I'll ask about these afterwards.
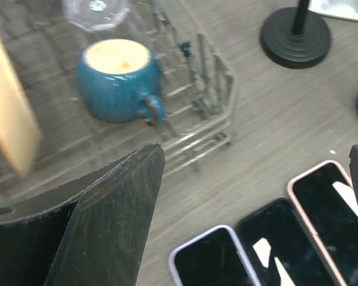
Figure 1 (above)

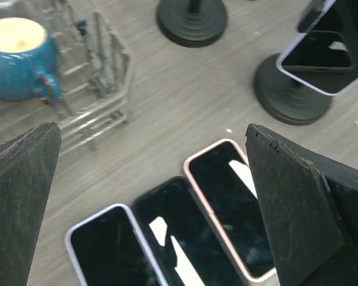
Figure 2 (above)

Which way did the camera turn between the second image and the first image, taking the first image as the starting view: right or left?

right

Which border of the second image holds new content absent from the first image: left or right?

right

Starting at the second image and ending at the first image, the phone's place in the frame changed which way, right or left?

right

